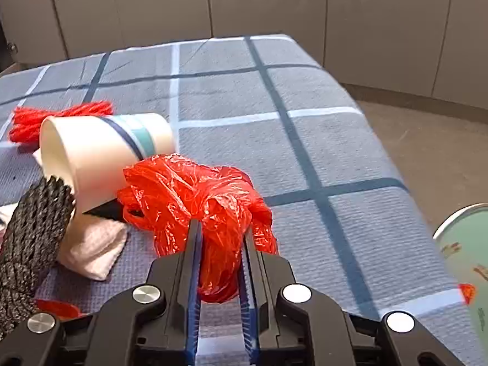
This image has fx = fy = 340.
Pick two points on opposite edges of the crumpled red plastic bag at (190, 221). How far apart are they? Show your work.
Real size ≈ 5.1 cm
Opposite edges: (157, 255), (242, 171)
Size in the image = √((242 − 157)² + (255 − 171)²) = 120 px
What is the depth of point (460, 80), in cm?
98.7
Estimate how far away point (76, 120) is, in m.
0.21
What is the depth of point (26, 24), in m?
1.56
